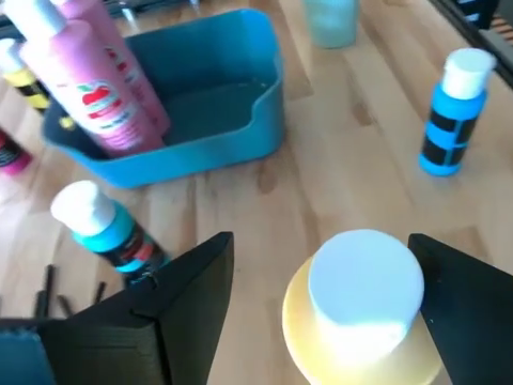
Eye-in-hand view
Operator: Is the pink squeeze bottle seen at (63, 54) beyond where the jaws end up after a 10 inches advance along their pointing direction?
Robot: no
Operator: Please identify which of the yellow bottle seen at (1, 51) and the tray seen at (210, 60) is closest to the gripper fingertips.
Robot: the tray
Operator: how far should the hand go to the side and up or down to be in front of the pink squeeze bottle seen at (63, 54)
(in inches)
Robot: 6.3 inches left / 2.6 inches up
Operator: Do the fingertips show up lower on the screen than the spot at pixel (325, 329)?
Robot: no
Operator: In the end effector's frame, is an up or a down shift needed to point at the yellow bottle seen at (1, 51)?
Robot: up
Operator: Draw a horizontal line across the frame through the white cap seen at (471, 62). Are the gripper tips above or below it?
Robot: below
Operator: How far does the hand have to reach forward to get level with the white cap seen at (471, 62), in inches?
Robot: ~5.3 inches
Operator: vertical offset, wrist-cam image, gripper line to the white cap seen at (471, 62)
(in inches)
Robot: 2.4 inches up
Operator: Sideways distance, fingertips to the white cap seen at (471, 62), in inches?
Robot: 4.1 inches right
